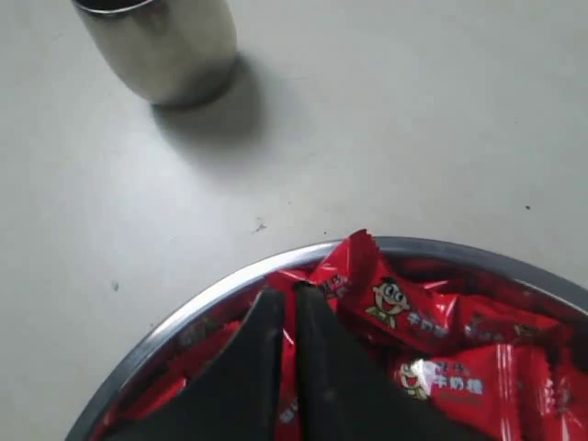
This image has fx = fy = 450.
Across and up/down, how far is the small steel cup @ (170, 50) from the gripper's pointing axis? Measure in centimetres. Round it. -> 6 centimetres left, 6 centimetres up
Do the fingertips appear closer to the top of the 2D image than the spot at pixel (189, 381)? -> yes
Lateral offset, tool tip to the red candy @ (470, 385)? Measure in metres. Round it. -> 0.06 metres right
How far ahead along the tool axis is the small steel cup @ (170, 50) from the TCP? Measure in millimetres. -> around 140 millimetres
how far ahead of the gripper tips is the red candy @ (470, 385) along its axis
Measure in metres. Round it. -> around 0.01 metres
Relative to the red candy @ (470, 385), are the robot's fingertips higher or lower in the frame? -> higher
